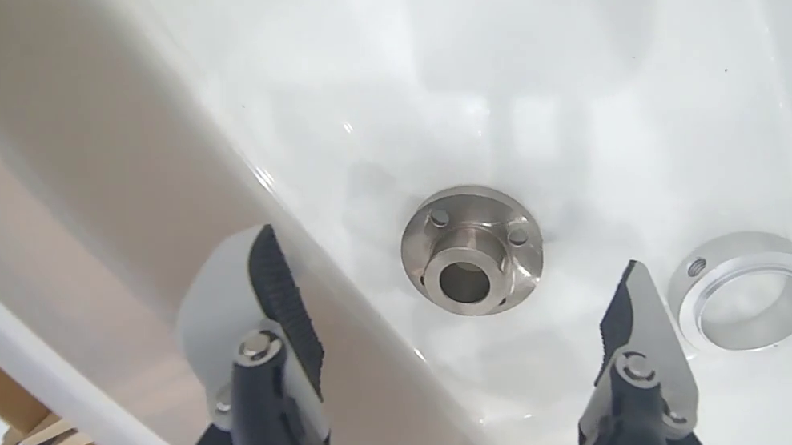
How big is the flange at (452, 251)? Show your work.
Real size ≈ 5.2 cm
Endpoints: (400, 251), (542, 251)
Apparent size = 542 - 400 = 142 px
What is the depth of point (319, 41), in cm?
12.8
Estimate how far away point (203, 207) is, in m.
0.14
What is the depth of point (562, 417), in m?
0.20
